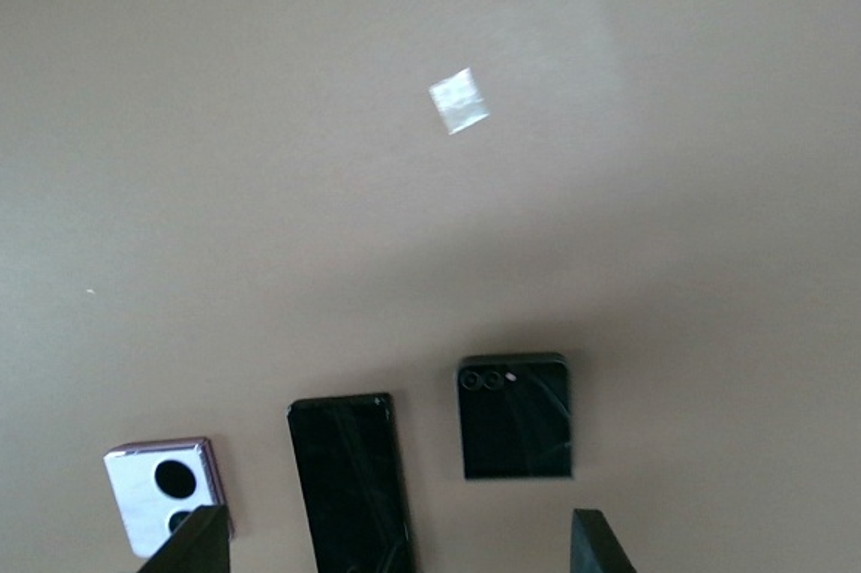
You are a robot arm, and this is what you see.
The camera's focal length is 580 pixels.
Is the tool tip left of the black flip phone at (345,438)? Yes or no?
No

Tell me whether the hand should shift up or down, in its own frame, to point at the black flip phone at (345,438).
Shift down.

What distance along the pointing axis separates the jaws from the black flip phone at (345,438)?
Estimated 22 centimeters.

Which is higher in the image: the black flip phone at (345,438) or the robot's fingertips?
The black flip phone at (345,438) is higher in the image.

